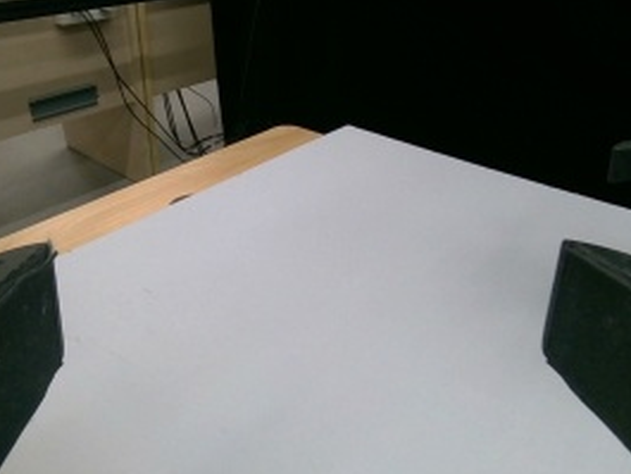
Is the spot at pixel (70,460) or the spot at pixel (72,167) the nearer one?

the spot at pixel (70,460)

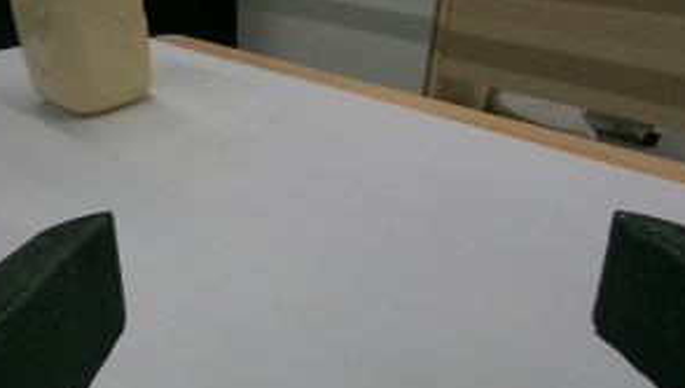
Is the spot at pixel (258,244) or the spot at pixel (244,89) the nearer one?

the spot at pixel (258,244)

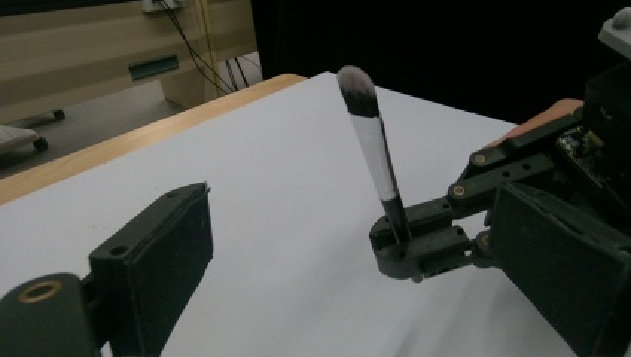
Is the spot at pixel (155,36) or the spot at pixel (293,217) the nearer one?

the spot at pixel (293,217)

